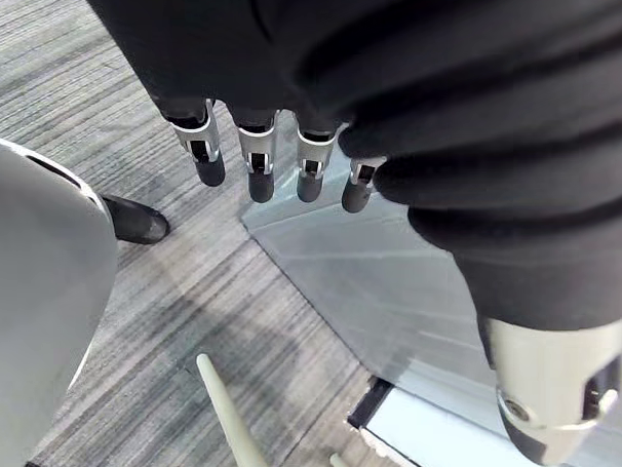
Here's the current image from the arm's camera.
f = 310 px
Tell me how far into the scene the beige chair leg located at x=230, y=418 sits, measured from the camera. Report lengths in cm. 39.3
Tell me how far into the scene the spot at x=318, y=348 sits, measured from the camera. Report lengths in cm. 70.4
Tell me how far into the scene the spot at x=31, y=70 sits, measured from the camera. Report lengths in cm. 53.2
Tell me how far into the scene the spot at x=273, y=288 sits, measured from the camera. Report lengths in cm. 67.3
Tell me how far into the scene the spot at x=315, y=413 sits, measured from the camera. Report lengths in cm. 68.5
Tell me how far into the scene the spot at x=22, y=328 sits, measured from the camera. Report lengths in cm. 13.7
